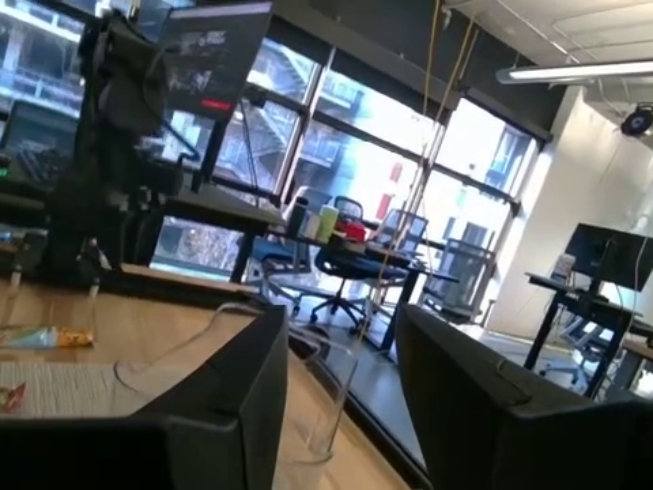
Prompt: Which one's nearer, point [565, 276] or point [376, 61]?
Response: point [565, 276]

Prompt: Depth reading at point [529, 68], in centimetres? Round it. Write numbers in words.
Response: four hundred twelve centimetres

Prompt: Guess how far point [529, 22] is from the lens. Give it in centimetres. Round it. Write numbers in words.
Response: three hundred eighty-six centimetres

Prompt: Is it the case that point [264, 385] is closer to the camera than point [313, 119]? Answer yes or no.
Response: yes

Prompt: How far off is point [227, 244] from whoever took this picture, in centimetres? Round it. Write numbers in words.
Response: three hundred fifty-five centimetres

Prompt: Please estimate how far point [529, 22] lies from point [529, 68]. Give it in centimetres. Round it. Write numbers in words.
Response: forty-one centimetres

